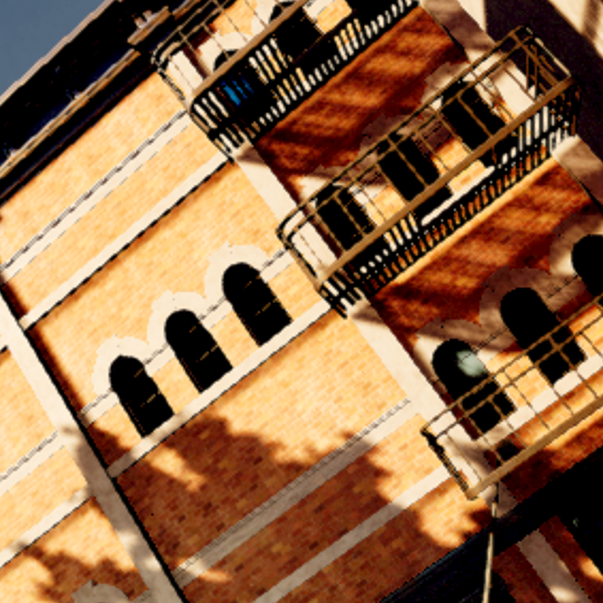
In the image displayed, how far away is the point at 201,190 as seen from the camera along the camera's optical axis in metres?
9.52

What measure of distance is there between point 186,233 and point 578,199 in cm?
493

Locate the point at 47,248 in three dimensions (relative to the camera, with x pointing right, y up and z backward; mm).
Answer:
(-3501, 649, -10067)

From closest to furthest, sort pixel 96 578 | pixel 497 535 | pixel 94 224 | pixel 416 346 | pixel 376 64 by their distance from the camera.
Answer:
pixel 497 535 < pixel 416 346 < pixel 96 578 < pixel 376 64 < pixel 94 224

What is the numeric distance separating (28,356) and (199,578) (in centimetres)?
382

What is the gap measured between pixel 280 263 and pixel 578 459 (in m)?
4.32

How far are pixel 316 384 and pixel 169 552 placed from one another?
9.30 feet

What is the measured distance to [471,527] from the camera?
730cm

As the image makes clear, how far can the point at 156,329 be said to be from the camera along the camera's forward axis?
30.1 ft

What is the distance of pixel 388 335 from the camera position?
803cm

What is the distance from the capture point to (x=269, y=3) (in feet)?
32.4

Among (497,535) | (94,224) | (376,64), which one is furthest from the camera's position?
(94,224)

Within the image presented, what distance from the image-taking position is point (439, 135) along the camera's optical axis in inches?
340

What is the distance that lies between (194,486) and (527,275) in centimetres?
479

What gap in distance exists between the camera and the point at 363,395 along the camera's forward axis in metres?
8.10

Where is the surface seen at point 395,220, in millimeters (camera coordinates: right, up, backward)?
(961, 768, -7052)

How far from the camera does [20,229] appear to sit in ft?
33.8

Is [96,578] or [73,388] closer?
[96,578]

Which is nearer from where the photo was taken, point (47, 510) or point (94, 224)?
point (47, 510)

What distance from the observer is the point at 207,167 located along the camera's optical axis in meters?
9.48

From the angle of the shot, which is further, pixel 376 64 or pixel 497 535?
pixel 376 64

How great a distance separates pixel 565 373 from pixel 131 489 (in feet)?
18.4

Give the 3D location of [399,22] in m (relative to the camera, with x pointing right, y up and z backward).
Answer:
(1.27, 3.42, -9.23)
